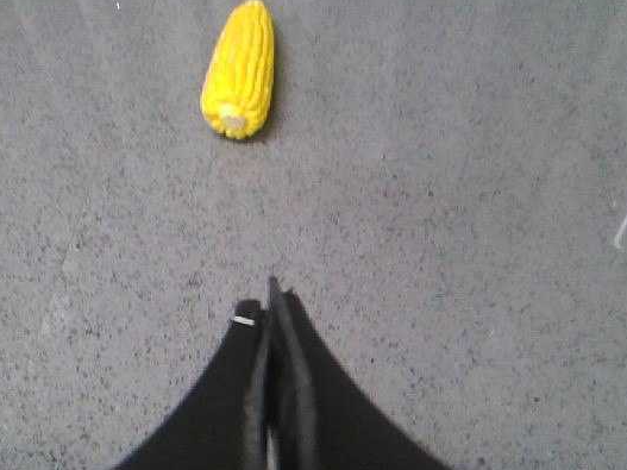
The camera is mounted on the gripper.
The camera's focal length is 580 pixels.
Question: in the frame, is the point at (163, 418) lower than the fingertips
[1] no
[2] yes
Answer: [2]

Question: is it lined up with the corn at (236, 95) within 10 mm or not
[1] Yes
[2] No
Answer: [2]

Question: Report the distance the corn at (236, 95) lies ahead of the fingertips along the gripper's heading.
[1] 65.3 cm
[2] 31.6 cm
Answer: [2]

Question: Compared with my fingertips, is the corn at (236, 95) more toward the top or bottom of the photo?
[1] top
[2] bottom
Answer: [1]

